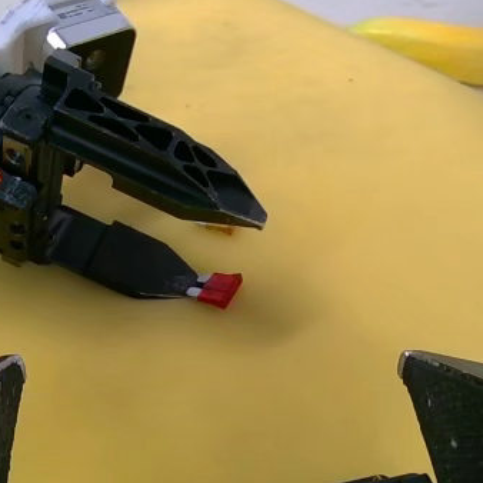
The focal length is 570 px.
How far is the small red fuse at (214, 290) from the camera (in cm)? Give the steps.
Physical size ≈ 2.1 cm
Edges: (187, 290), (236, 290)
Size in pixels = 236 - 187 = 49 px
Depth = focal length * physical size / size in pixels = 570 * 2.1 / 49 = 24.4 cm
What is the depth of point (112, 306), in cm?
24.4
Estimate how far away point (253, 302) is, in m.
0.248
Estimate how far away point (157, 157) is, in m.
0.183
